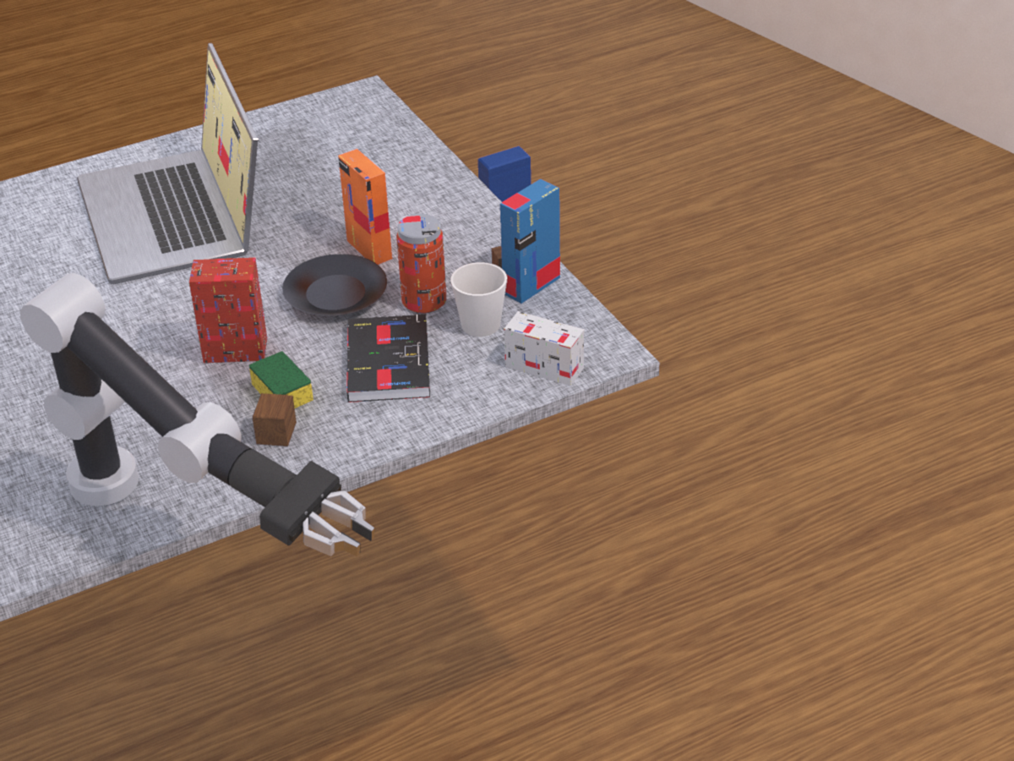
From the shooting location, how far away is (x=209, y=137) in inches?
119.61

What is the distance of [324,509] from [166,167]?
1109 millimetres

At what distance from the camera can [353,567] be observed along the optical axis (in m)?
3.602

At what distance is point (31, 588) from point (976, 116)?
11.106 feet

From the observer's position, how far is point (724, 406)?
13.046 ft

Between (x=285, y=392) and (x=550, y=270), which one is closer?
(x=285, y=392)

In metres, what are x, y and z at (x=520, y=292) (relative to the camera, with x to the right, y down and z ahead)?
(0.022, -0.142, 2.731)

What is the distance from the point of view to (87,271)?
284.8 cm

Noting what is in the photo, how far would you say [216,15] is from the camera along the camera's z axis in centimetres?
556.0

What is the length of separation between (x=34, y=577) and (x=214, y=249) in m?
0.762

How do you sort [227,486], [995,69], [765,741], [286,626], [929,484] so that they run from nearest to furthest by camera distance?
[227,486], [765,741], [286,626], [929,484], [995,69]

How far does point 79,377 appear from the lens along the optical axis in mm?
2280

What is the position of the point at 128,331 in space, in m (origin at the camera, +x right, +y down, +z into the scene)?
(-0.605, -0.078, 2.717)

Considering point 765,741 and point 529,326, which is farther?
point 765,741

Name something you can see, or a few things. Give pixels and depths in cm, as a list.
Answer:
- sponge (281, 378): 255.3 cm
- laptop (179, 195): 299.7 cm

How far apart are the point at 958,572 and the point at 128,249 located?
6.000 ft

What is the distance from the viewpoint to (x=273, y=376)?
2.557 m

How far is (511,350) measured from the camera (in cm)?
259.5
